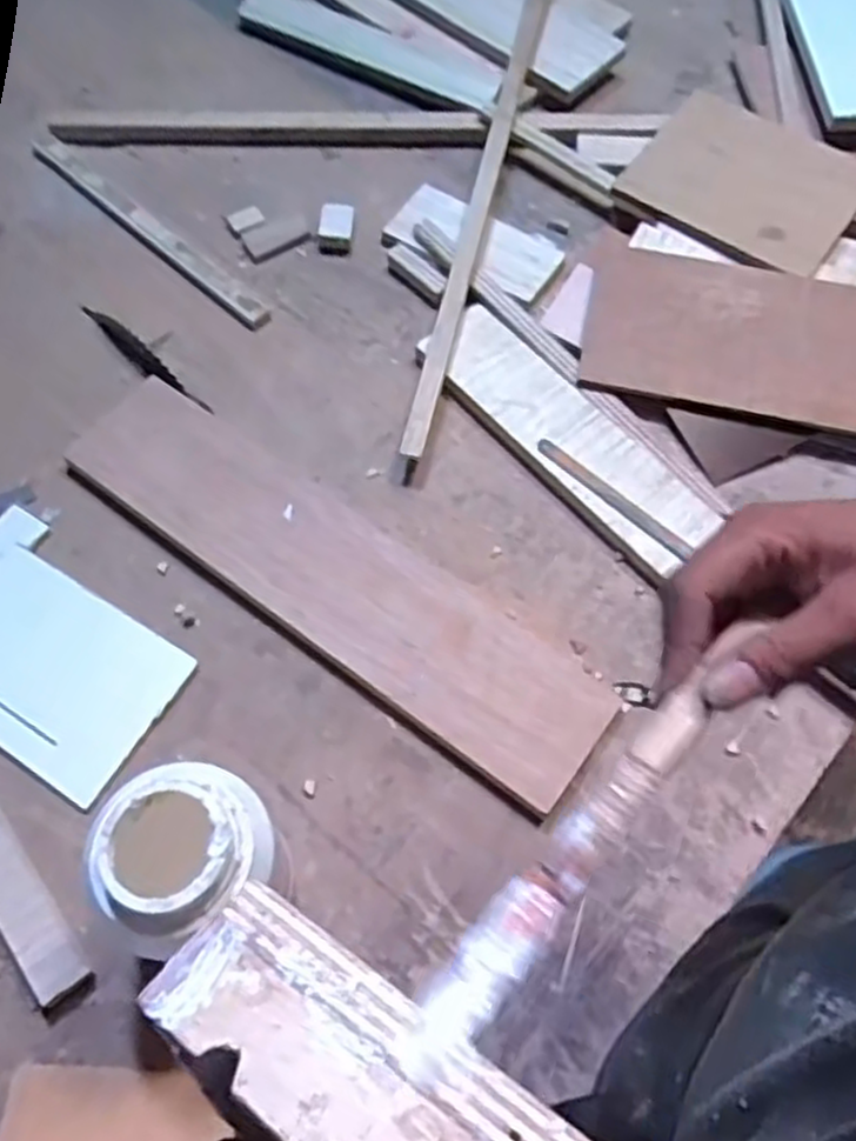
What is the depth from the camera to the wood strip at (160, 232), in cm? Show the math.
Edges: (35, 141), (266, 323)
True size across the view ≈ 27.1 cm
Size in the image = sqrt((266 - 35)^2 + (323 - 141)^2) = 294 px
Focal length ≈ 870 px
Depth = focal length * true size / size in the image = 870 * 27.1 / 294 = 80.2 cm
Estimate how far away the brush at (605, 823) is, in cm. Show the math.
Edges: (740, 621), (406, 1078)
True size across the view ≈ 18.5 cm
Size in the image = sqrt((740 - 406)^2 + (1078 - 621)^2) = 566 px
Depth = focal length * true size / size in the image = 870 * 18.5 / 566 = 28.4 cm
